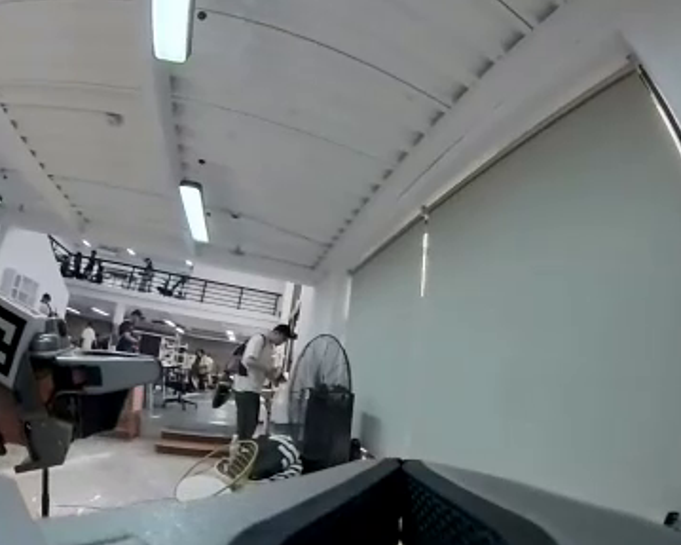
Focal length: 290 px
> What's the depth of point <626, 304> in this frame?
Approx. 0.74 m
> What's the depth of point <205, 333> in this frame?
Approx. 4.74 m
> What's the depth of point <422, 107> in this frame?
Approx. 1.84 m
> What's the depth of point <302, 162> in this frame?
Approx. 2.59 m
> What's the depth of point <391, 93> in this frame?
Approx. 1.81 m
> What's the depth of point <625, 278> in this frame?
Approx. 0.77 m
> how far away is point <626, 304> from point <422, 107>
Approx. 1.73 m
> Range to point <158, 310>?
Approx. 4.48 m
